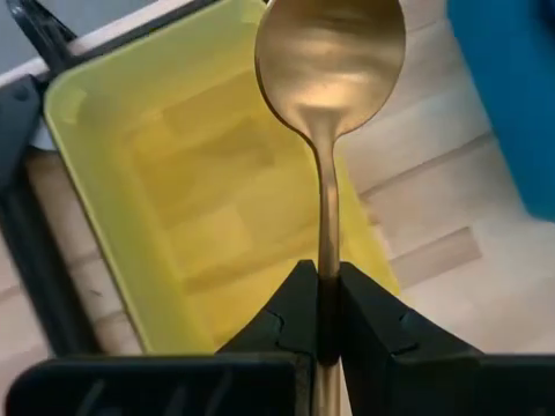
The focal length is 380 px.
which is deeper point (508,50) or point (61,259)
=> Point (61,259)
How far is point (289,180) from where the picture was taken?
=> 0.248 m
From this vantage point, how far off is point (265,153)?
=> 0.250 m
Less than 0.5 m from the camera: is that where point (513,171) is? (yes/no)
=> Yes
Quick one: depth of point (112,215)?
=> 0.211 m
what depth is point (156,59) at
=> 0.208 m
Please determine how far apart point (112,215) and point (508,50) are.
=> 0.232 m
